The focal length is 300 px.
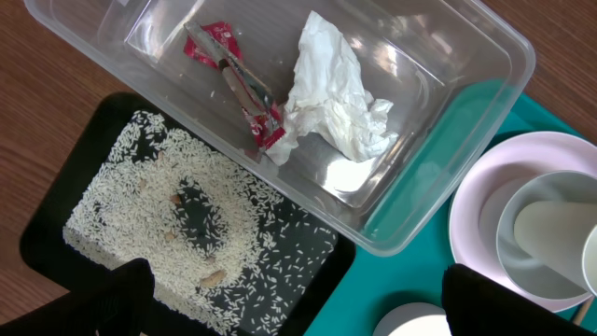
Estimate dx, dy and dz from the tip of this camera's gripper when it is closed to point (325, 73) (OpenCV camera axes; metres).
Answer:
(0.022, -0.114, 0.160)

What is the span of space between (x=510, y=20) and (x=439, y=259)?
0.851 ft

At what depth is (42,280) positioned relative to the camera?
1.042ft

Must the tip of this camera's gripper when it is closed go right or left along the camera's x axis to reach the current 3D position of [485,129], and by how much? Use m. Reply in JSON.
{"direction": "right", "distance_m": 0.132}

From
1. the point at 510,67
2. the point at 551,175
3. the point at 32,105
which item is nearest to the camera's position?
the point at 510,67

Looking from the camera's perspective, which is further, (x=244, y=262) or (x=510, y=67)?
(x=244, y=262)

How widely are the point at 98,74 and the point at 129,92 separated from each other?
0.137 feet

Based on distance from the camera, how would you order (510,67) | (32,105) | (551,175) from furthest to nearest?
(32,105) > (551,175) > (510,67)

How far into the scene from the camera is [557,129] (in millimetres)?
314

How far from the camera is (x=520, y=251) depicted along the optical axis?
1.045 feet

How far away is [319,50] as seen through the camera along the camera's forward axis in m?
0.252

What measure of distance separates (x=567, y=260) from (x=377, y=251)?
0.160m

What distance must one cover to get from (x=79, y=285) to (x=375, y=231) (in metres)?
0.311

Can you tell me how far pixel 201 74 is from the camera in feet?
0.983

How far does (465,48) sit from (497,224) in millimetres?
164

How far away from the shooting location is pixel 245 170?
31.1 cm

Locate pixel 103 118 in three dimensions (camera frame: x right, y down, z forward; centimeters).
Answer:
(-18.6, -4.8, 28.4)

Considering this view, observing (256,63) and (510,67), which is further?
(256,63)

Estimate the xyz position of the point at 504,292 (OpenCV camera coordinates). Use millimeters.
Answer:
(49, 30, 73)

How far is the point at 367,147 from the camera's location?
278 millimetres

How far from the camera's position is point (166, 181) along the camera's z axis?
0.310 m

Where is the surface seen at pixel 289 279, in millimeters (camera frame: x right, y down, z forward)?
(-11, 118, 322)

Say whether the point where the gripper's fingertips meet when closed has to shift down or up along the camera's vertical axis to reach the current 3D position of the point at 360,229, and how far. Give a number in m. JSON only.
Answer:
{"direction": "down", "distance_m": 0.027}

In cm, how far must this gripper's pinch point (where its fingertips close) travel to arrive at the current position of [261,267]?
23.9

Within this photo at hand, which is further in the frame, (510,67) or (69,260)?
(69,260)

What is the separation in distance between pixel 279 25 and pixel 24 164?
297 mm

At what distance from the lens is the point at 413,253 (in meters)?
0.323
